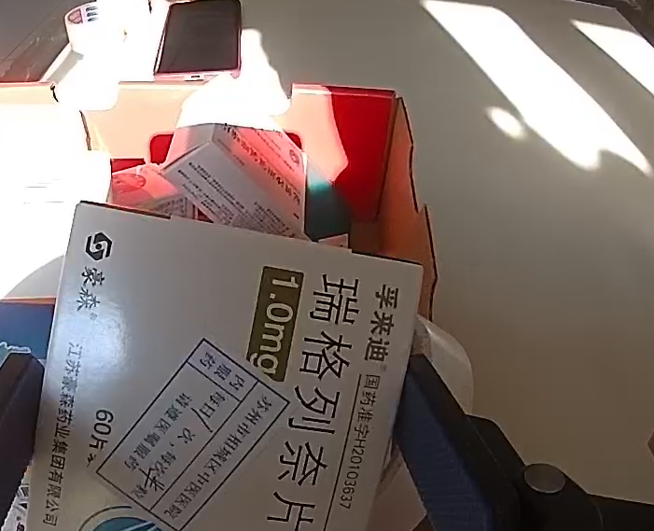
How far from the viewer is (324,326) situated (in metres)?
0.11

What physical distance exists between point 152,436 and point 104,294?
1.14 inches

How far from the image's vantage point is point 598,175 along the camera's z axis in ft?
1.31

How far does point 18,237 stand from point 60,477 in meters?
0.10

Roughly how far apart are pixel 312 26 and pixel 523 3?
0.29 metres

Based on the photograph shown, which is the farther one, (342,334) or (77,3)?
(77,3)

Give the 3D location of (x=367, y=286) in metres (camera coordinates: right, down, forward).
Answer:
(0.008, 0.004, 0.113)

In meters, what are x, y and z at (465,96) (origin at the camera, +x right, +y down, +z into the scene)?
(0.120, -0.137, 0.458)

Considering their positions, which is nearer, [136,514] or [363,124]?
[136,514]

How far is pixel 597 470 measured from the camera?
0.25 metres

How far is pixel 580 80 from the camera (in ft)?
1.64

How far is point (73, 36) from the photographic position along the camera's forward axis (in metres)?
0.45

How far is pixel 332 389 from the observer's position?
10.9 centimetres

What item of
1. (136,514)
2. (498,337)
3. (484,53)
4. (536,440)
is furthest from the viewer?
(484,53)

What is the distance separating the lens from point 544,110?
454 mm

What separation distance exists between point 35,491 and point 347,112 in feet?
0.78

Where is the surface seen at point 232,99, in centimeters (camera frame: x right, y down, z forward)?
(-4.5, -8.0, 26.7)

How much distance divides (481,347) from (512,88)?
28.0 centimetres

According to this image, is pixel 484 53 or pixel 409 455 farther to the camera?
pixel 484 53

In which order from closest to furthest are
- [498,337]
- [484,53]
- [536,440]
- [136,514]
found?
[136,514]
[536,440]
[498,337]
[484,53]

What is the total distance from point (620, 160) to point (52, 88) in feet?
1.35

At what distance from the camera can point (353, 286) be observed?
112mm

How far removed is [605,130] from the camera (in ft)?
1.45
